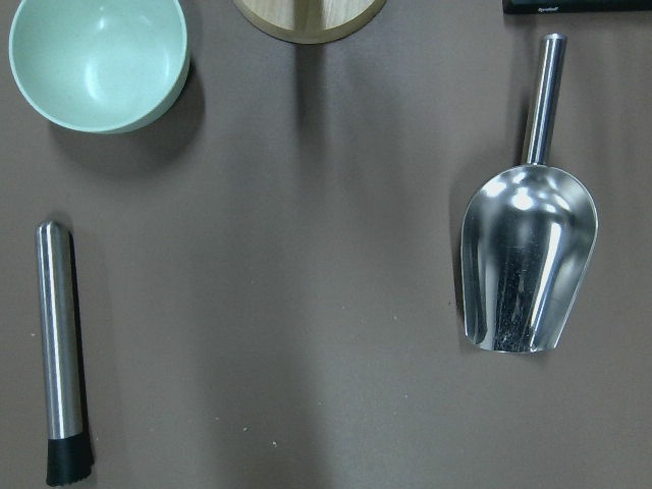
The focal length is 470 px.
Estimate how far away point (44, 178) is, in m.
0.40
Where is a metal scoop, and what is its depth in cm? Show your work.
Pixel: (529, 260)
Opposite edges: (488, 180), (597, 216)
Size in the image = √((597 - 488)² + (216 - 180)²) = 115 px
Real size ≈ 8.2 cm
Depth = focal length · real size / size in the image = 470 · 8.2 / 115 = 33.5 cm
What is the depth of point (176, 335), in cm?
38.9
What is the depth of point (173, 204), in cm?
39.4
